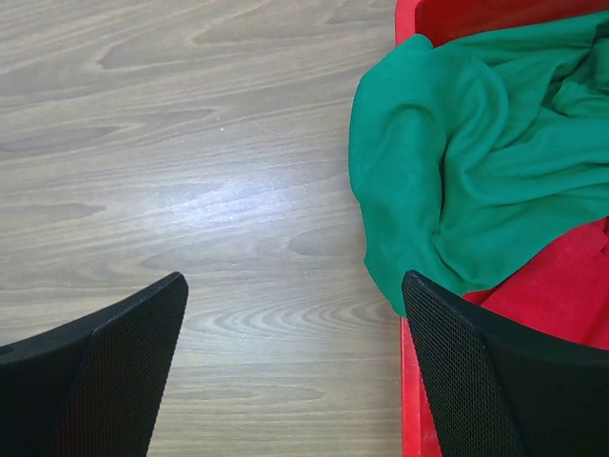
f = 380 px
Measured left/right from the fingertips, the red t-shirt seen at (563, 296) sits eighteen centimetres to the right.
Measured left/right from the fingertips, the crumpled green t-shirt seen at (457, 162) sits eleven centimetres to the right.
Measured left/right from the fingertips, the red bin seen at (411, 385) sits eight centimetres to the right.
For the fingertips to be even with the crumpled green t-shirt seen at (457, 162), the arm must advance twelve centimetres.
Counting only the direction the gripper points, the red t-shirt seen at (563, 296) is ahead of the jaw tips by four centimetres.
